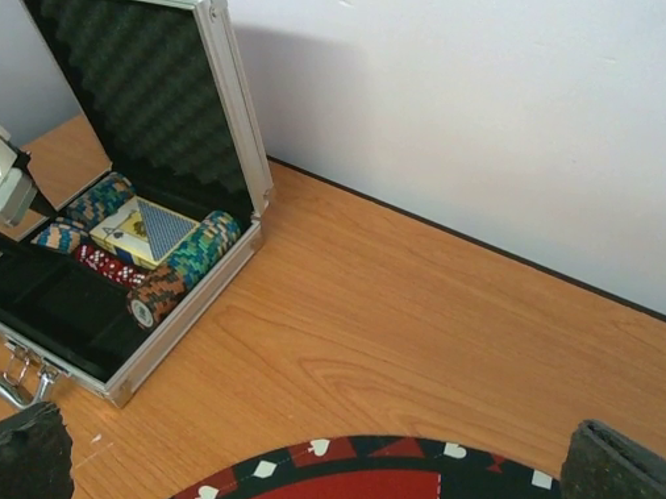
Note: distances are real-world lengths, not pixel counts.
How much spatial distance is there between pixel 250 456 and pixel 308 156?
0.350m

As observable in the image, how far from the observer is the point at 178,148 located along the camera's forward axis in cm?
49.5

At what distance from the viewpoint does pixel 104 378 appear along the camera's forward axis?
1.248 feet

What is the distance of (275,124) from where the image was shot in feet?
1.969

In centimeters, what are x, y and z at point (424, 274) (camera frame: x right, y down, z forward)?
(8.4, 2.3, 48.0)

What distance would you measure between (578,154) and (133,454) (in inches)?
16.01

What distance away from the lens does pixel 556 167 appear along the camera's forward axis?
16.76 inches

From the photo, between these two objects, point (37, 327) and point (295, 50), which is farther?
point (295, 50)

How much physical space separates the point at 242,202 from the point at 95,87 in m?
0.182

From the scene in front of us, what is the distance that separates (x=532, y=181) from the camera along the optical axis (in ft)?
1.464

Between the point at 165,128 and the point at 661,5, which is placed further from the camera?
the point at 165,128

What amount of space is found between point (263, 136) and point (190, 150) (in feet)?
0.509

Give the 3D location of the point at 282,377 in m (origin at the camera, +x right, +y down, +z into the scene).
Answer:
(-0.041, 0.102, 0.410)

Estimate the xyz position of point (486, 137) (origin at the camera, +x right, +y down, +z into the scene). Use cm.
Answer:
(13.1, -9.5, 44.6)

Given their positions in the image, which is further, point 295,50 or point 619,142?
point 295,50

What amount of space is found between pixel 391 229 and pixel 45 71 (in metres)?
0.563

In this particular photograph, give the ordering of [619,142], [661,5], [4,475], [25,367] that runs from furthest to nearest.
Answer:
[25,367]
[619,142]
[661,5]
[4,475]

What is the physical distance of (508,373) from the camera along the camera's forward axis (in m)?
0.405

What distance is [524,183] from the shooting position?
0.453m

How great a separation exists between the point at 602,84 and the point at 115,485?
1.449ft

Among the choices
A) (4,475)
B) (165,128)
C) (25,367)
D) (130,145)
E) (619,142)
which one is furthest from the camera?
(130,145)

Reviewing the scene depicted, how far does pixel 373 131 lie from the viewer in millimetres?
517

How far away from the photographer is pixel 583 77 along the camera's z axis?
367mm
